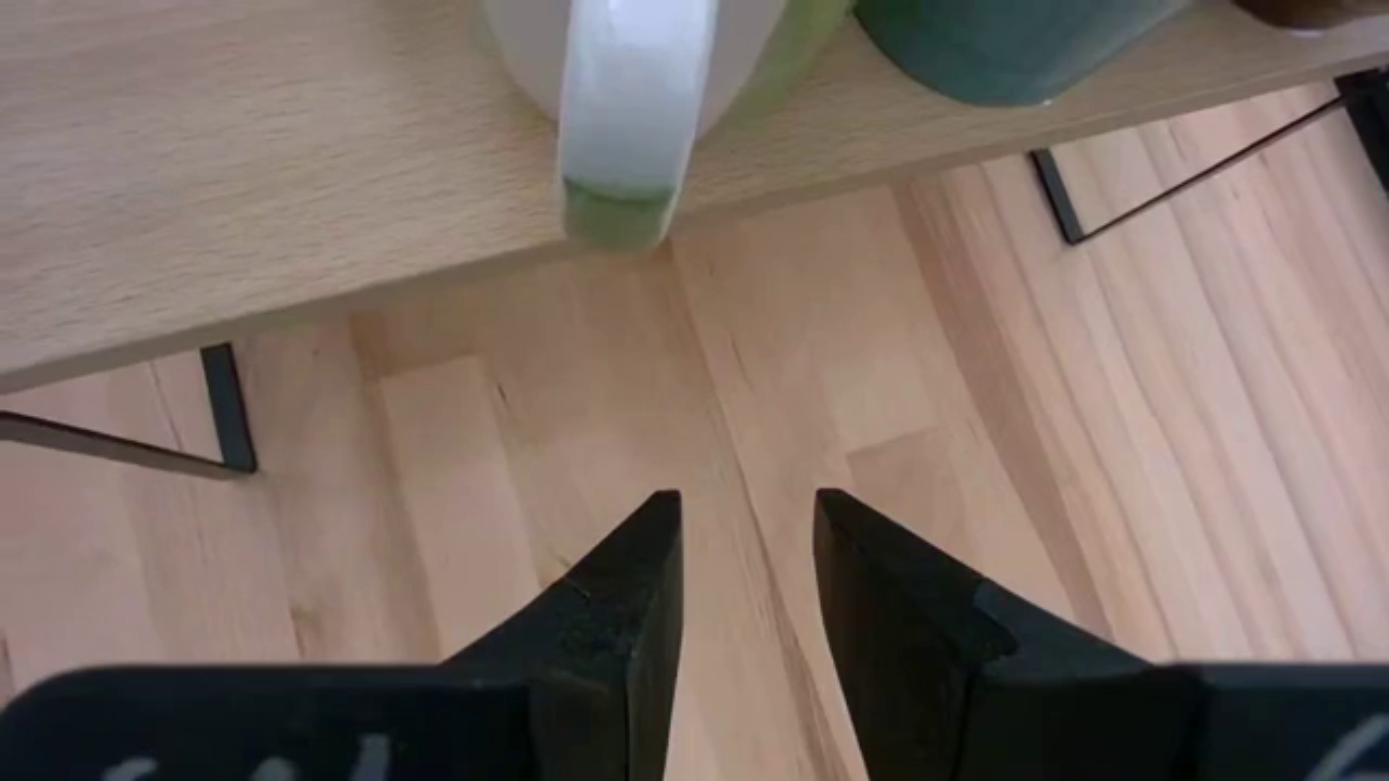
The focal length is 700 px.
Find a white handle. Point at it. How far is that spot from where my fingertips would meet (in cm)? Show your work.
Where the fingertips would meet: at (756, 517), depth ~ 10.9 cm
White handle: at (639, 40), depth ~ 7.3 cm
Forward = object depth - fingertip depth = 7.3 - 10.9 = -3.6 cm
Right of the fingertips ~ -1.6 cm
Down from the fingertips ~ -5.6 cm
Straight-line distance = sqrt(forward**2 + right**2 + down**2) = sqrt((-3.6)**2 + (-1.6)**2 + (-5.6)**2) = 6.8 cm
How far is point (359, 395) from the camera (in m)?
0.283
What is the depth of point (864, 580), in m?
0.082
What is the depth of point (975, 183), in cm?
34.1
